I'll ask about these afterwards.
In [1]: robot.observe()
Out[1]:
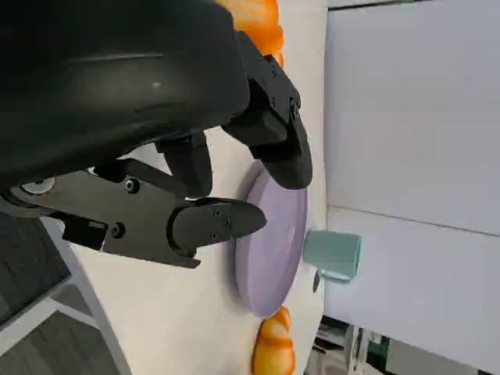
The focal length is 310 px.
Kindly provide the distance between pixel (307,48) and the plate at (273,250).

Approximately 318 millimetres.

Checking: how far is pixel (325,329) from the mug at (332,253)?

Approximately 1347 millimetres.

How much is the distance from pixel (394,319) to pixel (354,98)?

Approximately 579 millimetres.

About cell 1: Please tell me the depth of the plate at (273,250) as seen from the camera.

Approximately 434 millimetres.

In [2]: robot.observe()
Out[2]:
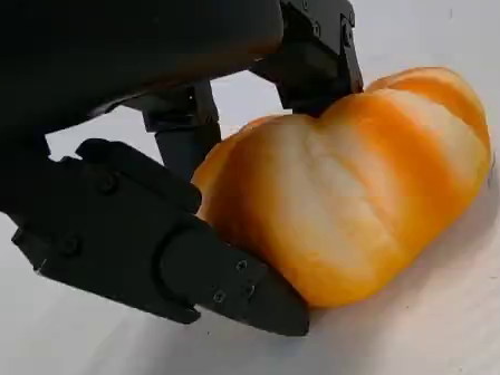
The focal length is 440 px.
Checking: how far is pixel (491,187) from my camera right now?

Approximately 156 millimetres.

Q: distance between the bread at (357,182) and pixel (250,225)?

Approximately 32 millimetres.

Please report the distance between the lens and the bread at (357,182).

Approximately 122 millimetres.

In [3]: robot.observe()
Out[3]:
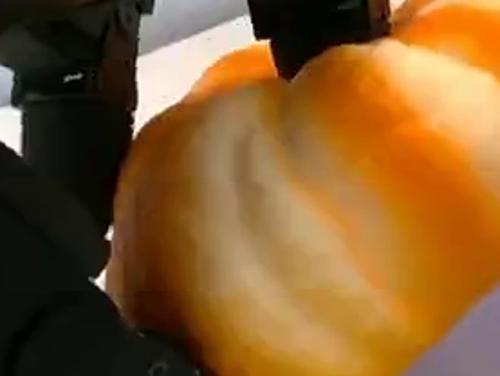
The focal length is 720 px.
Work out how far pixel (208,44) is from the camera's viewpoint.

Approximately 449 millimetres.

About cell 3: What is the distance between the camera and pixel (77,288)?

Approximately 99 millimetres.

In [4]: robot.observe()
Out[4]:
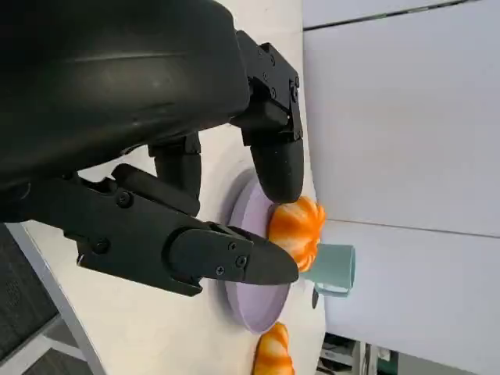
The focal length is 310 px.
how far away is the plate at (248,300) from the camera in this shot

Approximately 384 millimetres.

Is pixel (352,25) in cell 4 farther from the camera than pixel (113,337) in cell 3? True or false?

True.

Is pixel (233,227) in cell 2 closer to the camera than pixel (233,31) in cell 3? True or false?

True.

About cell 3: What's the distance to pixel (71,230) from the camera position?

Approximately 100 millimetres.

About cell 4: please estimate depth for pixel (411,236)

Approximately 641 millimetres.

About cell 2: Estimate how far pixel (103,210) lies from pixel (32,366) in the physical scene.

Approximately 138 millimetres.

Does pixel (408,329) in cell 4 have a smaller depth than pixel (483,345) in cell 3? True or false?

False.

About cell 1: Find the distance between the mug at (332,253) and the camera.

Approximately 570 millimetres.

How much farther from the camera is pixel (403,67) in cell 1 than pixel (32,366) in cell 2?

331 millimetres.

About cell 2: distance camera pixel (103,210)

Approximately 89 millimetres.

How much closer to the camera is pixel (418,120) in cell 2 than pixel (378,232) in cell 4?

555 millimetres.

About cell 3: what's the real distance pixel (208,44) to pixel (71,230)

Approximately 363 millimetres.

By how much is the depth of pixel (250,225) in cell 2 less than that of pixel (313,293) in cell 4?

613 millimetres.

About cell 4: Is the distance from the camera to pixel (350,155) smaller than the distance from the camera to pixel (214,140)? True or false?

False.

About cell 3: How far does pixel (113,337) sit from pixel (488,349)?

Approximately 133 millimetres.

